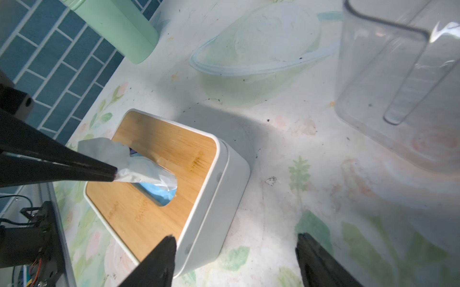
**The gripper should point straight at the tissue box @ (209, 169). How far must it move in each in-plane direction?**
Left by 2.0 cm; up by 1.2 cm

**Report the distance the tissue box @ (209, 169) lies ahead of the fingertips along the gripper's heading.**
5.1 cm

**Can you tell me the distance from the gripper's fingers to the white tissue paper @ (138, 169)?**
10.4 cm

